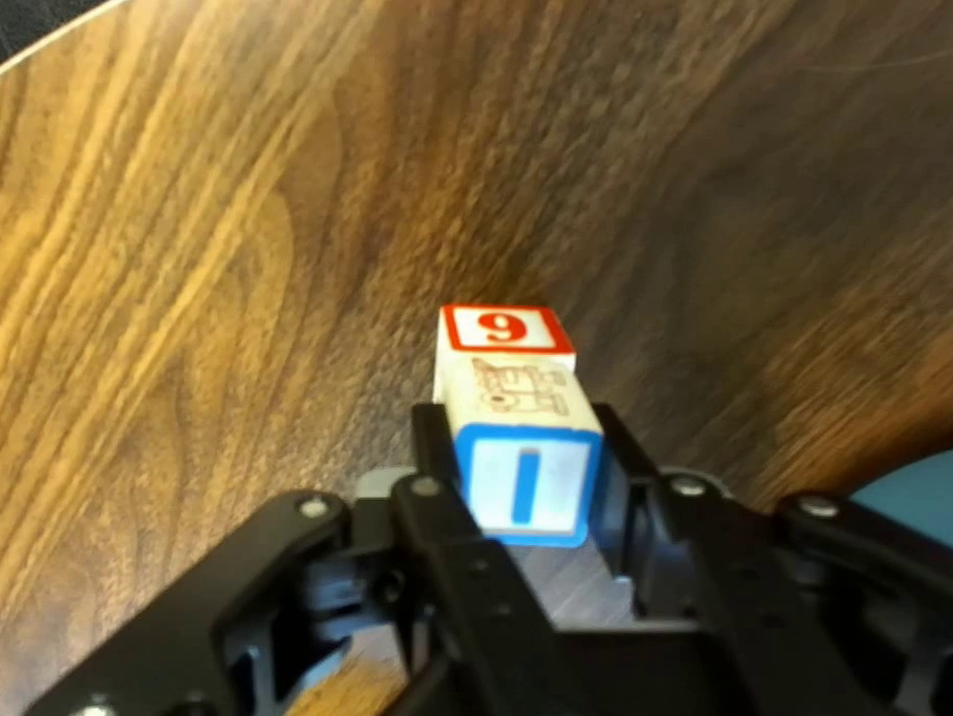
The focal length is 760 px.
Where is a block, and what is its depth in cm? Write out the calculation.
Location: (524, 424)
Opposite edges: (454, 448), (600, 451)
Span in the image = √((600 − 454)² + (451 − 448)²) = 146 px
True span ≈ 2.9 cm
Depth = focal length × true span / span in the image = 760 × 2.9 / 146 = 15.1 cm
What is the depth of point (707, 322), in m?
0.20
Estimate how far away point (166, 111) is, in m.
0.18
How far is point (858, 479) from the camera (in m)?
0.23
